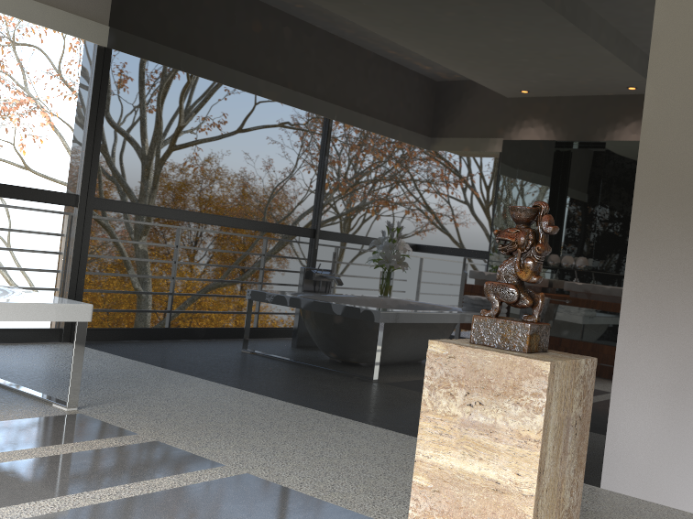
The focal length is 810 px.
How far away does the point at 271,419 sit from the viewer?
163 inches

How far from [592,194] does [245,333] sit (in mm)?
2259

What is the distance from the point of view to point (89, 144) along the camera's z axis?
5949 mm

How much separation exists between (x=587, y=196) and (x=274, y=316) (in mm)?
1977

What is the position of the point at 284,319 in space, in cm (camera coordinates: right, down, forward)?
(-36, 35, 471)

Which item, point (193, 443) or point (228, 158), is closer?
point (193, 443)

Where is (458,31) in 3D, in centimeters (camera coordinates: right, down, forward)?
(57, -116, 411)

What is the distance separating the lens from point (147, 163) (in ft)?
18.3

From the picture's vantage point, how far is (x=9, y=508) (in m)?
2.49

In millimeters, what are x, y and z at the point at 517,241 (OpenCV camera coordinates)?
(428, -46, 2025)

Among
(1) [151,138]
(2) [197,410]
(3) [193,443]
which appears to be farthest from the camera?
(1) [151,138]

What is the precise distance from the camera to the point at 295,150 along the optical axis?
4.75 m

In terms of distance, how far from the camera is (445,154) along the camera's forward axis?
162 inches

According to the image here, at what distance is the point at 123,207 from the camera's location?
5710 millimetres

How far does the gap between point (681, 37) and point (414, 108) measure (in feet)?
4.46

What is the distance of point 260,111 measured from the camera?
494 cm

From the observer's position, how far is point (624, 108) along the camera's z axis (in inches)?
140

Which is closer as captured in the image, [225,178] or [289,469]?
[289,469]

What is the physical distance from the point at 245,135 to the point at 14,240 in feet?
11.3

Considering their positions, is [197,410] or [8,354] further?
[8,354]

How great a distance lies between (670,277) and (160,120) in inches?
139

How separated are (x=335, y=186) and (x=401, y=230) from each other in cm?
53

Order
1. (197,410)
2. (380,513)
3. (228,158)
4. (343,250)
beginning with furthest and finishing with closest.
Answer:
(228,158)
(343,250)
(197,410)
(380,513)
